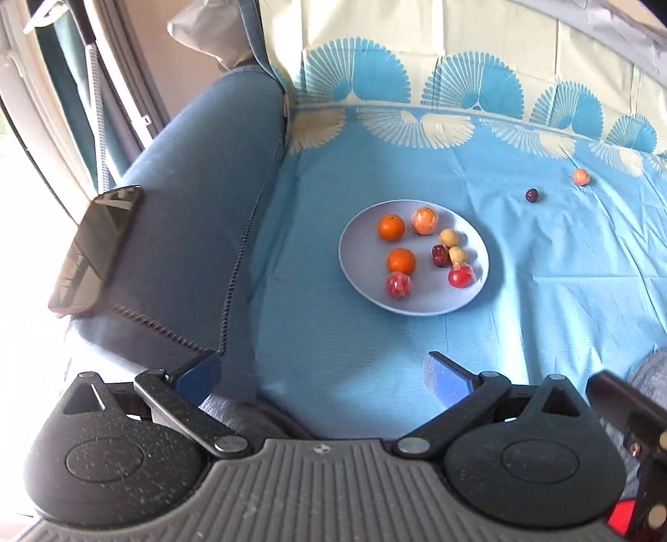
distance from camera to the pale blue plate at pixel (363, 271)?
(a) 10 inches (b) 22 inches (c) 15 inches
c
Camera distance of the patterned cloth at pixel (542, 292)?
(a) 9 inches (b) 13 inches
b
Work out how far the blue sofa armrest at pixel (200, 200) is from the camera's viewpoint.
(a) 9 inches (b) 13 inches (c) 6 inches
b
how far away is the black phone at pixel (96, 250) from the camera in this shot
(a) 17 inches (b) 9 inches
b
